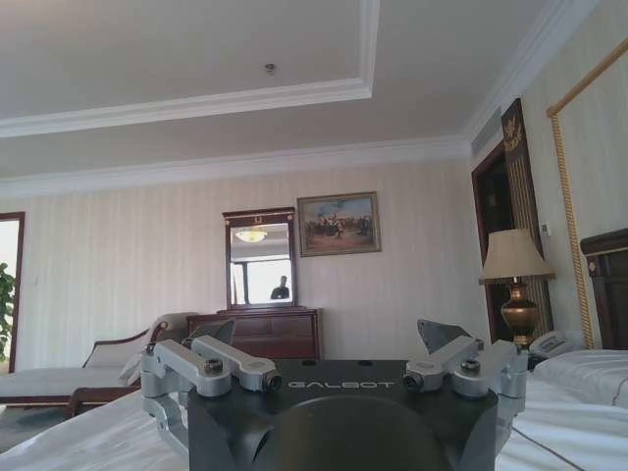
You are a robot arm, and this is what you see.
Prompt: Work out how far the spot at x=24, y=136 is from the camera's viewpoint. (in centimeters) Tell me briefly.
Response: Looks like 331cm.

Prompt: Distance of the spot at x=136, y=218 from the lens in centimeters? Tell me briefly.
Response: The spot at x=136, y=218 sits about 413cm away.

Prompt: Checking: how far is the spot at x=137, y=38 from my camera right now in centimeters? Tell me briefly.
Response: Estimated at 237cm.

